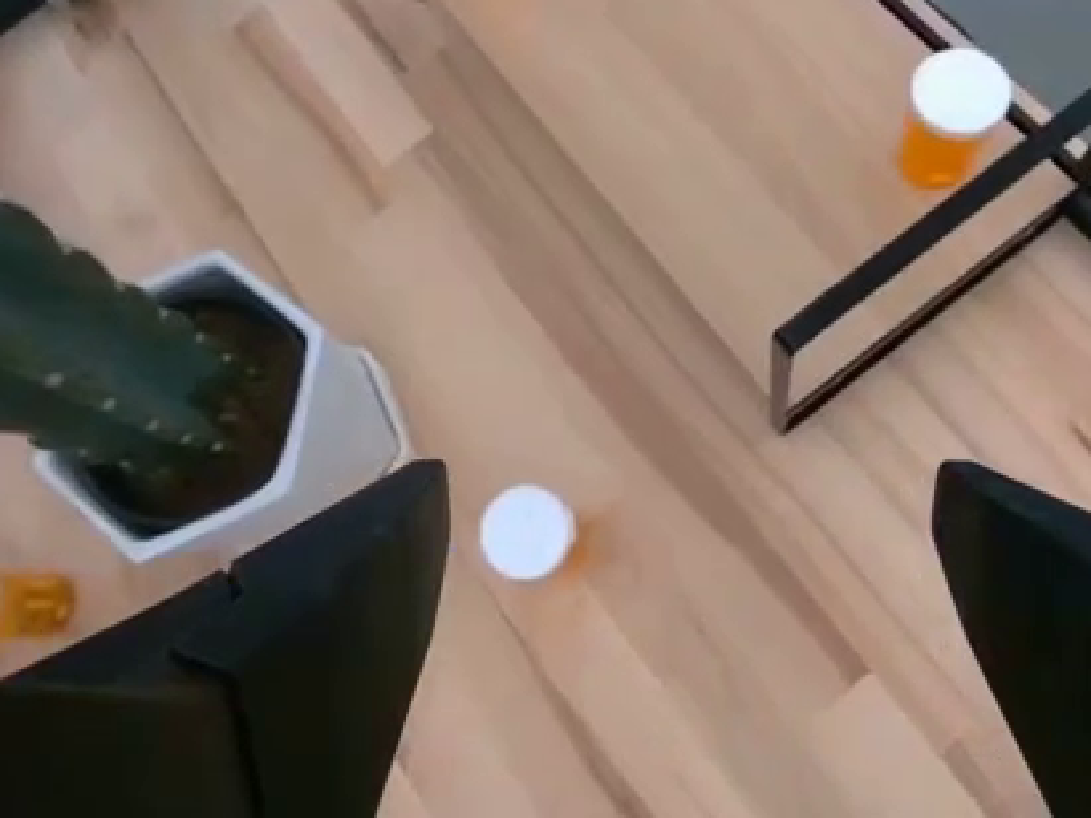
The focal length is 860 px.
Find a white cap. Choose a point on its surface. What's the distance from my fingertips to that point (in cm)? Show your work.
Where the fingertips would meet: pixel (700, 492), depth ≈ 10.9 cm
White cap: pixel (959, 86), depth ≈ 40.0 cm
Ahead = object depth - fingertip depth = 40.0 - 10.9 = 29.1 cm
Right of the fingertips ≈ 14.9 cm
Down from the fingertips ≈ -13.9 cm
Straight-line distance = √(ahead² + right² + down²) = √(29.1² + 14.9² + (-13.9)²) = 35.5 cm
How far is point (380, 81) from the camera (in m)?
0.591
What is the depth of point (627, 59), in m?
0.513
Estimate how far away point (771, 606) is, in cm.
45.9
